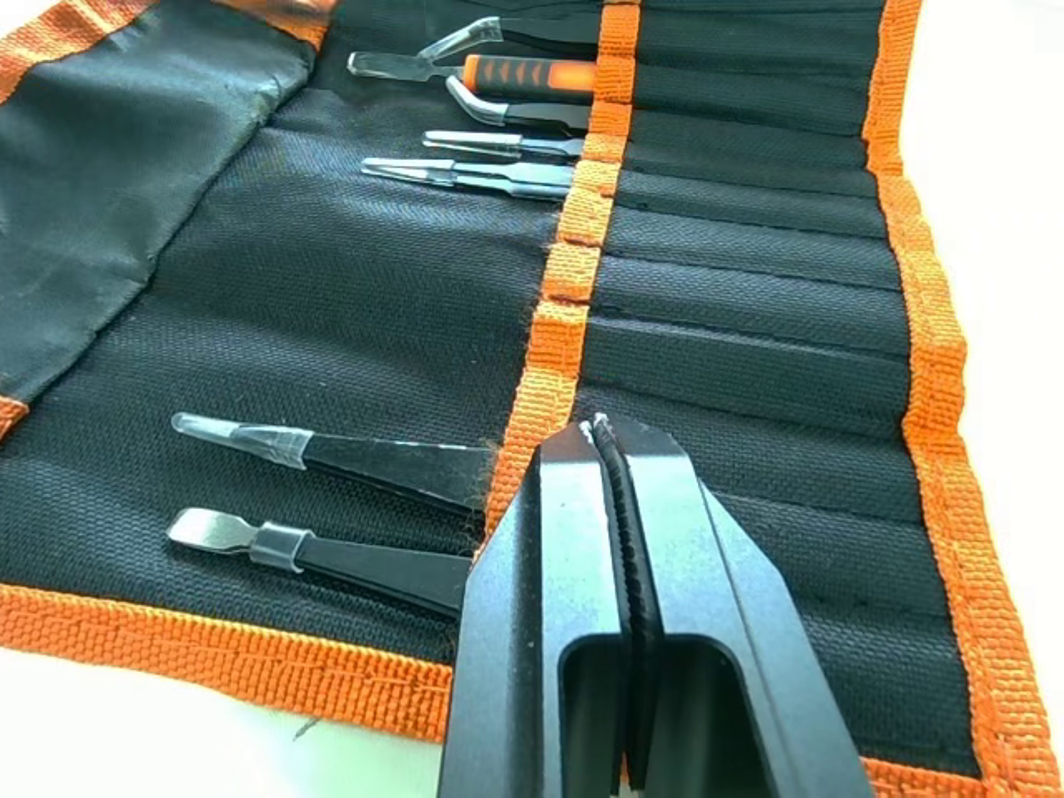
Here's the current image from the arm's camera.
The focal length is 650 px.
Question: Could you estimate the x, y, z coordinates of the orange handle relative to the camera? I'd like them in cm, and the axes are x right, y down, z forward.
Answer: [-0.4, -7.9, 16.4]

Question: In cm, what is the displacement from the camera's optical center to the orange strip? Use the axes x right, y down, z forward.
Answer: [6.0, 4.2, 8.1]

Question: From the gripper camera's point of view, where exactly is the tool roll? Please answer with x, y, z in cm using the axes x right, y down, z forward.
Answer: [3.9, -2.1, 12.8]

